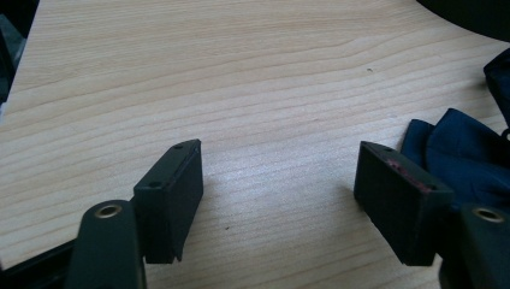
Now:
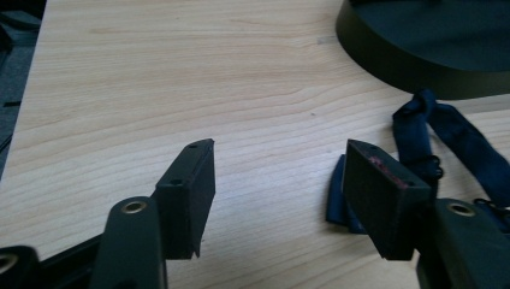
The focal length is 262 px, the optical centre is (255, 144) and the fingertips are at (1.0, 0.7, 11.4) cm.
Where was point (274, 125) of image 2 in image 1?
[319, 84]
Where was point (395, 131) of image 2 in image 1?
[490, 89]
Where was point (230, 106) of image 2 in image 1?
[262, 61]
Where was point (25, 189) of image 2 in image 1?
[17, 158]
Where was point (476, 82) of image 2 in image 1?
out of view
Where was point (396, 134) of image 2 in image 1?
[492, 92]
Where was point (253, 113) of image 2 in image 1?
[291, 69]
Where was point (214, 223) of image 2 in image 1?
[242, 206]
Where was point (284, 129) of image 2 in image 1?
[332, 88]
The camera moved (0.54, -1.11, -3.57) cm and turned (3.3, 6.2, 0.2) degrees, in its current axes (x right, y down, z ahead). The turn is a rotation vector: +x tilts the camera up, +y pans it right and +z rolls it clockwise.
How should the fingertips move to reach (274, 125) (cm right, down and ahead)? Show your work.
Same point in image 1: (319, 84)
Lens distortion: small
Corrected for the turn = (319, 84) rotated by (-3.3, -6.2, -0.2) degrees = (289, 101)
Shift in y = 101 - 125 = -24 px
Pixels from centre = 101 - 144 = -43 px
Depth = (focal length * move down - pixels from centre * move ahead) / shift = (262 * (-1.11) - (-43) * (-3.57)) / (-24) = (-290.82 - 153.51) / (-24) = -444.33 / (-24) = 18.5 cm
Right of the camera = (x - centre x) * depth / focal length = (274 - 255) * 18.5 / 262 = 1.3 cm
Down from the camera = (y - centre y) * depth / focal length = (125 - 144) * 18.5 / 262 = -1.3 cm
From the fingertips = (right, down, depth) - fingertips = (1.3, -1.3, 18.5) - (1.0, 0.7, 11.4) = (0.3, -2.0, 7.1) cm
Is that point where the fingertips would close? no
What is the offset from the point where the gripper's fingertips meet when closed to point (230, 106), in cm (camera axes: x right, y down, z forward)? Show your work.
Same point in image 1: (262, 61)
Lens distortion: small
Corrected for the turn = (262, 61) rotated by (-3.3, -6.2, -0.2) degrees = (233, 77)
Shift in y = 77 - 106 = -29 px
Pixels from centre = 77 - 144 = -67 px
Depth = (focal length * move down - pixels from centre * move ahead) / shift = (262 * (-1.11) - (-67) * (-3.57)) / (-29) = (-290.82 - 239.19) / (-29) = -530.01 / (-29) = 18.3 cm
Right of the camera = (x - centre x) * depth / focal length = (230 - 255) * 18.3 / 262 = -1.7 cm
Down from the camera = (y - centre y) * depth / focal length = (106 - 144) * 18.3 / 262 = -2.7 cm
From the fingertips = (right, down, depth) - fingertips = (-1.7, -2.7, 18.3) - (1.0, 0.7, 11.4) = (-2.7, -3.4, 6.9) cm
Is that point where the fingertips would close? no
